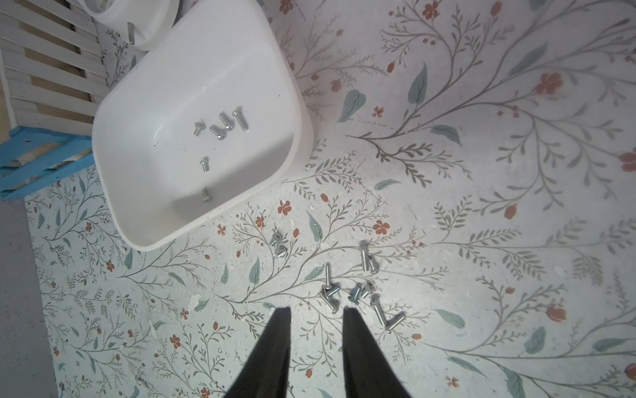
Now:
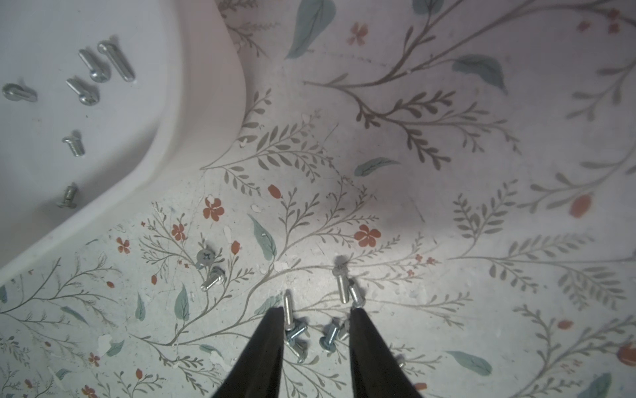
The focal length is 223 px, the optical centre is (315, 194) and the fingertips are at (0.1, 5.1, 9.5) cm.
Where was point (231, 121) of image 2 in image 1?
[305, 155]
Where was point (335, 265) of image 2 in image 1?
[360, 246]
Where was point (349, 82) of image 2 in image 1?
[372, 136]
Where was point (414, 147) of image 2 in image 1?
[410, 174]
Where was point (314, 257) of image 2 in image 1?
[346, 240]
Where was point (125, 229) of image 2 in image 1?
[224, 218]
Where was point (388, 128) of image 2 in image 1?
[394, 162]
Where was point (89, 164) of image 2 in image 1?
[210, 177]
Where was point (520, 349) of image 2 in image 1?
[483, 308]
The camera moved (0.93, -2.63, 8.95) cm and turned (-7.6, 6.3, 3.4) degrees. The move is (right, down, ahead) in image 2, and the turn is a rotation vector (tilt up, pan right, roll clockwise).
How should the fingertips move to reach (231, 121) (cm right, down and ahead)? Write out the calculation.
In image 1: (305, 155)
Lens distortion: small
Without the rotation = (305, 155) rotated by (7.6, -6.3, -3.4) degrees = (276, 124)
Disparity in x = 276 - 231 = 45 px
Pixels from centre = 276 - 315 = -39 px
Depth = (focal length · move right - pixels from centre · move ahead) / disparity = (223 · 0.93 - (-39) · 8.95) / 45 = (207.39 - (-349.05)) / 45 = 556.44 / 45 = 12.4 cm
Right of the camera ≈ -4.7 cm
Down from the camera ≈ -3.8 cm
Offset = (right, down, depth) - fingertips = (-4.7, -3.8, 12.4) - (0.1, 5.1, 9.5) = (-4.8, -8.9, 2.9) cm
Would the fingertips close on that exact spot? no
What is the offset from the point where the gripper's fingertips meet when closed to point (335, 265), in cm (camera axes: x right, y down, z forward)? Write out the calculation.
In image 1: (360, 246)
Lens distortion: small
Without the rotation = (360, 246) rotated by (7.6, -6.3, -3.4) degrees = (336, 213)
Disparity in y = 213 - 265 = -52 px
Pixels from centre = 213 - 194 = 19 px
Depth = (focal length · move down - pixels from centre · move ahead) / disparity = (223 · (-2.63) - 19 · 8.95) / (-52) = (-586.49 - 170.05) / (-52) = -756.54 / (-52) = 14.5 cm
Right of the camera ≈ 1.3 cm
Down from the camera ≈ 4.3 cm
Offset = (right, down, depth) - fingertips = (1.3, 4.3, 14.5) - (0.1, 5.1, 9.5) = (1.2, -0.8, 5.0) cm
Would the fingertips close on that exact spot? no
